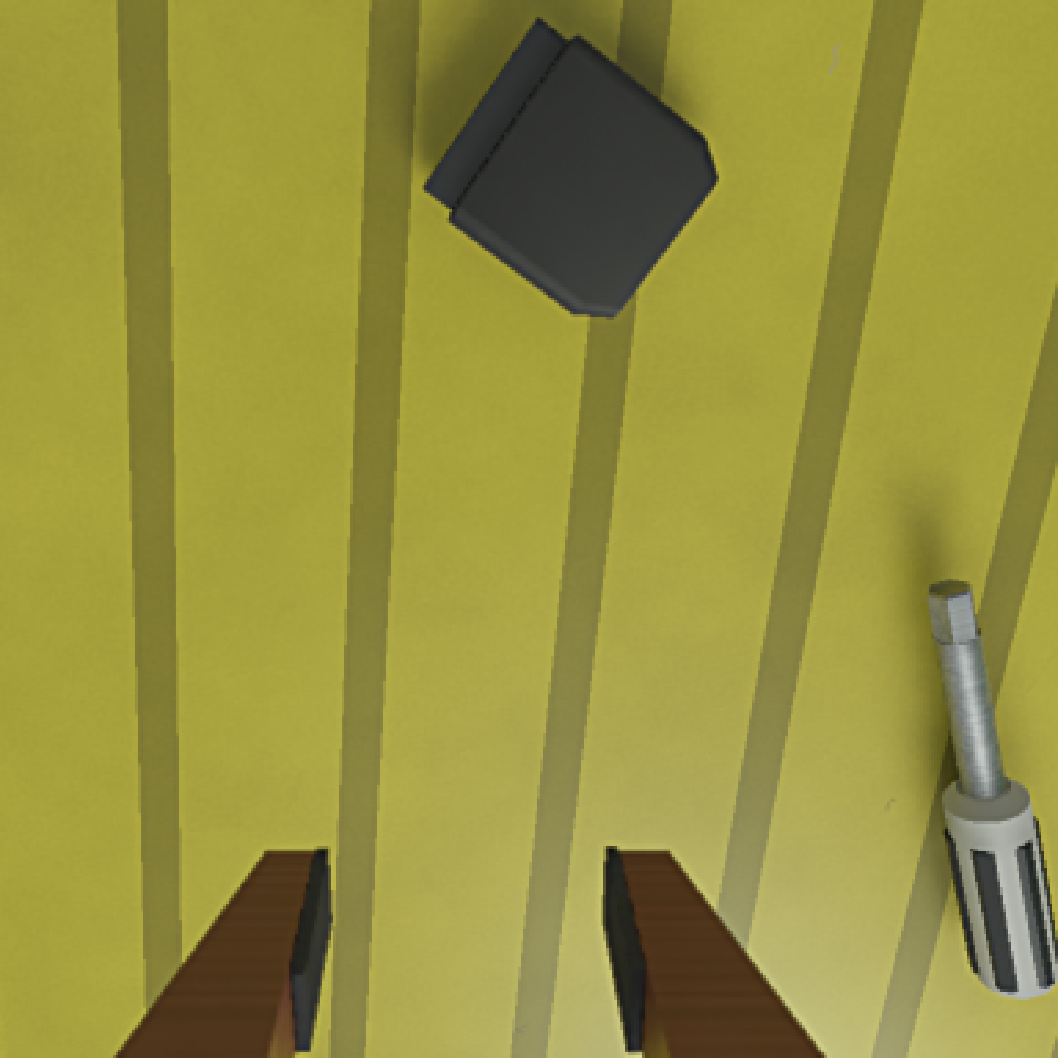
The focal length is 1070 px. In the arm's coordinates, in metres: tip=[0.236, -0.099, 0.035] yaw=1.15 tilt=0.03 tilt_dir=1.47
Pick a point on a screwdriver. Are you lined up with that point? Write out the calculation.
Screwdriver: at (990, 819)
Where the gripper would land: (453, 615)
Gap right in the picture ≈ 0.105 m
Gap up in the picture ≈ -0.039 m
Picture right, in the arm's axes = (cos(yaw), sin(yaw)) = (cos(1.15), sin(1.15)) = (0.408, 0.913)
Picture up, in the arm's axes = (-sin(yaw), cos(yaw)) = (-0.913, 0.408)
Move = gap right × picture right + gap up × picture up = 0.105 × (0.408, 0.913) + (-0.039) × (-0.913, 0.408) = (0.078, 0.080) m
Goal = tip + move = (0.236, -0.099) + (0.078, 0.080) = (0.314, -0.019) m
Length of the move = √(0.078² + 0.080²) = 0.112 m
Lined up (within 0.02 m)? 0.112 ≥ 0.02, so no
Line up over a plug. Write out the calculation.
Plug: at (574, 174)
Where the gripper would land: (453, 615)
Gap right in the picture ≈ 0.021 m
Gap up in the picture ≈ 0.083 m
Picture right, in the arm's axes = (cos(yaw), sin(yaw)) = (cos(1.15), sin(1.15)) = (0.408, 0.913)
Picture up, in the arm's axes = (-sin(yaw), cos(yaw)) = (-0.913, 0.408)
Move = gap right × picture right + gap up × picture up = 0.021 × (0.408, 0.913) + 0.083 × (-0.913, 0.408) = (-0.067, 0.053) m
Goal = tip + move = (0.236, -0.099) + (-0.067, 0.053) = (0.169, -0.046) m
Length of the move = √((-0.067)² + 0.053²) = 0.085 m
Lined up before moving (within 0.02 m)? 0.085 ≥ 0.02, so no
